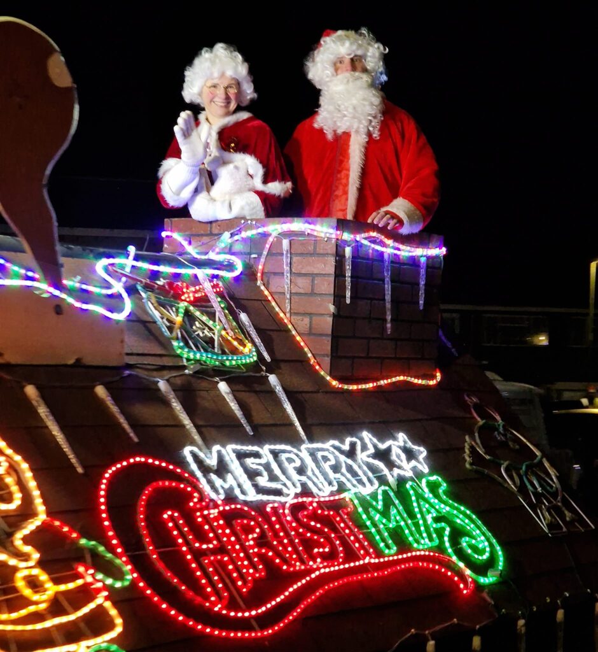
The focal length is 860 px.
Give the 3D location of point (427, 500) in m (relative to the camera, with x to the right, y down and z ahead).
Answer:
(0.57, 0.77, 3.81)

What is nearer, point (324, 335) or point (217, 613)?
point (217, 613)

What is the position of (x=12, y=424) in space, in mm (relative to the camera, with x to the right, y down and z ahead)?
(-952, 326, 2848)

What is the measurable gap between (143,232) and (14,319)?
4198 millimetres

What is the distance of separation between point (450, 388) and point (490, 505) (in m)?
0.83

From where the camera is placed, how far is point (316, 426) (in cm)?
377

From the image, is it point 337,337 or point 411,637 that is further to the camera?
point 337,337

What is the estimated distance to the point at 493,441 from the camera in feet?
14.7

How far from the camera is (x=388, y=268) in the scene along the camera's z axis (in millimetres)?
4457

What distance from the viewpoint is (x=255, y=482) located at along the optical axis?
130 inches

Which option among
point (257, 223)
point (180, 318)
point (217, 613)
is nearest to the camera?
point (217, 613)

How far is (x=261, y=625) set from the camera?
2875 mm

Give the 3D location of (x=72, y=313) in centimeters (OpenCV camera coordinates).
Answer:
(-86, -5, 325)

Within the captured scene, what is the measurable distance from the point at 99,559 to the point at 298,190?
9.21 ft

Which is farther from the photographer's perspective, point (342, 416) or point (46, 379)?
point (342, 416)

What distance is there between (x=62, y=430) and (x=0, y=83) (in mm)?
1156

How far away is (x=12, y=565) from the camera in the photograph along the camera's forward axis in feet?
8.08

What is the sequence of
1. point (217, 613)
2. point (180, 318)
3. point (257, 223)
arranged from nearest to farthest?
point (217, 613)
point (180, 318)
point (257, 223)

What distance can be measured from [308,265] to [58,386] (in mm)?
1557

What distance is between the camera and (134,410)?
3227 mm

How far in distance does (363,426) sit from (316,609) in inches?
42.4

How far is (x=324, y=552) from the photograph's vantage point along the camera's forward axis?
3258 mm

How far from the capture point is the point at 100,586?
259 cm
